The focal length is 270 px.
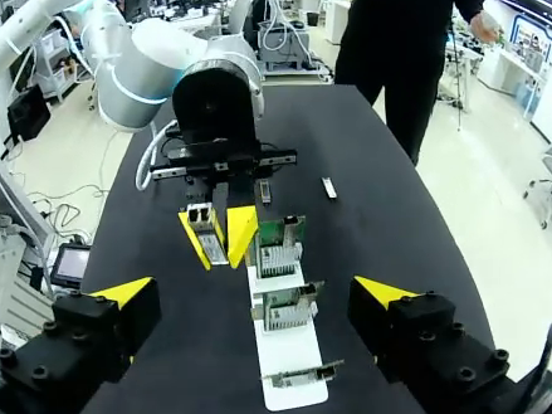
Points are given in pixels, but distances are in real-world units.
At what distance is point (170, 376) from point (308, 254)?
279 mm

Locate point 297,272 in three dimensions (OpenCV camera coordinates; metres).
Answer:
(0.032, 0.097, 0.384)

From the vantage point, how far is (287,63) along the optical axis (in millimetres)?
2423

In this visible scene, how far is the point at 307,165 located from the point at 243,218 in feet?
1.26

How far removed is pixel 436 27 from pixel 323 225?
0.79 metres

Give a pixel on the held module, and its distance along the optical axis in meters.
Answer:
(205, 224), 0.141 meters

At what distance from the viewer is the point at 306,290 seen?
0.23 metres

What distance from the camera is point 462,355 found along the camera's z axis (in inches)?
1.97

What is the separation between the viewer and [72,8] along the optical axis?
307 millimetres

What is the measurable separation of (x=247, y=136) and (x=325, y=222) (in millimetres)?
265

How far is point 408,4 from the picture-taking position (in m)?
0.58

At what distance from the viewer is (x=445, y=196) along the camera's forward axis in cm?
153.5

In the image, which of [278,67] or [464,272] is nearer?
[464,272]

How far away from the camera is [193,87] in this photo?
189 millimetres

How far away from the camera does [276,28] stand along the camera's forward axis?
83.23 inches

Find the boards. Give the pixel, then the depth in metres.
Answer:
(292, 306), 0.250 metres

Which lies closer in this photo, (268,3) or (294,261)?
(294,261)

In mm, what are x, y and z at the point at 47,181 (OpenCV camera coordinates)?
(-1906, -173, 1607)

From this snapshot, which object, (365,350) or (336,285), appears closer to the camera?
(365,350)
